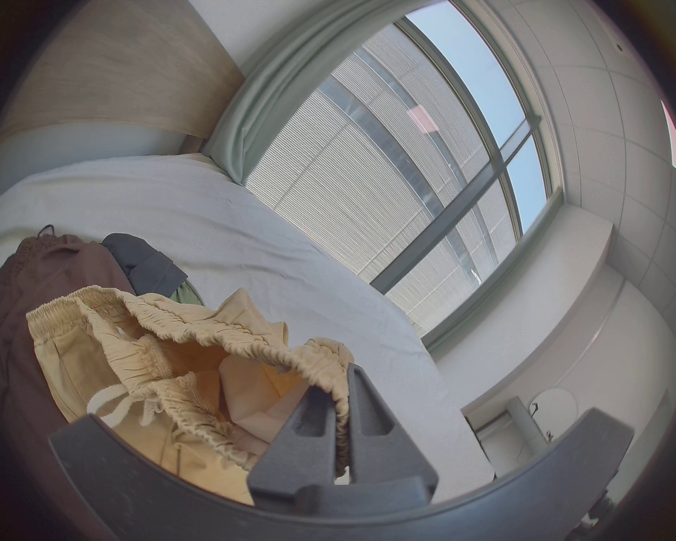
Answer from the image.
Straight-line distance, the surface at (x=264, y=188) to the surface at (x=311, y=193): 302 mm.
Comparing how far the surface at (x=290, y=135) and the surface at (x=488, y=371) are from the camera, the nearer is the surface at (x=290, y=135).
The estimated depth of the surface at (x=467, y=179) from the camera is 1276 mm.
Comparing the surface at (x=264, y=188) with the surface at (x=398, y=255), the object at greater depth is the surface at (x=398, y=255).
